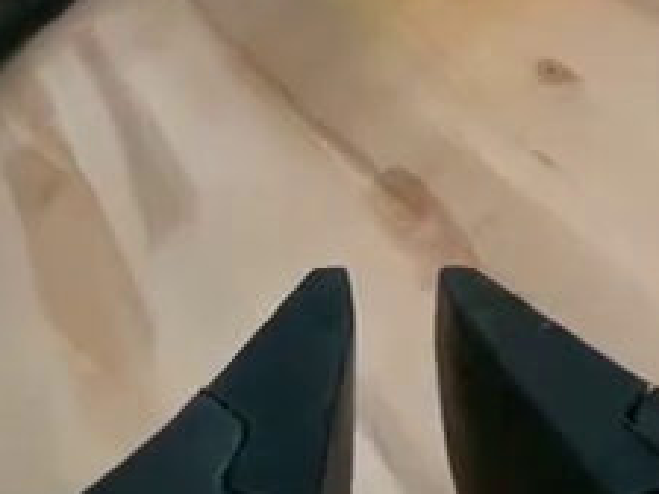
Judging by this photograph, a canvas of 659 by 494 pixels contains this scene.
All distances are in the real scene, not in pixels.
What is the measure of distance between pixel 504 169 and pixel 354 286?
2.52 inches

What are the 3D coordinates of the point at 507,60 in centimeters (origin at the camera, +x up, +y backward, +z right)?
(6.9, -35.2, 6.6)

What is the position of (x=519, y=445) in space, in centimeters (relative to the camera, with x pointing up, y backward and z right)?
(-1.6, -8.1, 1.6)

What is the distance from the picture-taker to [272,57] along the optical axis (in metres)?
0.442

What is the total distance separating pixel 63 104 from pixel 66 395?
213mm

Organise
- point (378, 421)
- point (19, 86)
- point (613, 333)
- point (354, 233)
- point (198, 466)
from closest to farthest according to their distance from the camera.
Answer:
point (198, 466)
point (613, 333)
point (378, 421)
point (354, 233)
point (19, 86)

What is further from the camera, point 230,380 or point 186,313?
point 186,313

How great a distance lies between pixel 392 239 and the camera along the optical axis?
331 millimetres

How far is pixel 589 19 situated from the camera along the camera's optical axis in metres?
0.339

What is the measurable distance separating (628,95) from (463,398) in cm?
23.9

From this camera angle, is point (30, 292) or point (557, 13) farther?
point (30, 292)

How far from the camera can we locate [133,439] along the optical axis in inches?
13.57

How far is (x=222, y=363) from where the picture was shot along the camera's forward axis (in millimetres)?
343

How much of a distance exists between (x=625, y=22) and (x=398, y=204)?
102mm

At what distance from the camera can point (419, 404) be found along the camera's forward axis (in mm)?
286

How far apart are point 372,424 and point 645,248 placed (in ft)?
0.310

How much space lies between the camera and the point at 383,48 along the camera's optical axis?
15.70 inches

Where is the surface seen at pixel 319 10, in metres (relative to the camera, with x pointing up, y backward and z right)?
(0.112, -0.445, -0.005)

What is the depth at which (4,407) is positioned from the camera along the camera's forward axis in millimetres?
397

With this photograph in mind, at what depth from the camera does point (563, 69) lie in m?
0.333

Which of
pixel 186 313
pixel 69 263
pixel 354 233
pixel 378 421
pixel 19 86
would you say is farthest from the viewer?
pixel 19 86

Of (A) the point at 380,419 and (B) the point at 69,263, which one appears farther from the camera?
(B) the point at 69,263

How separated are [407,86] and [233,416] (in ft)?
1.031
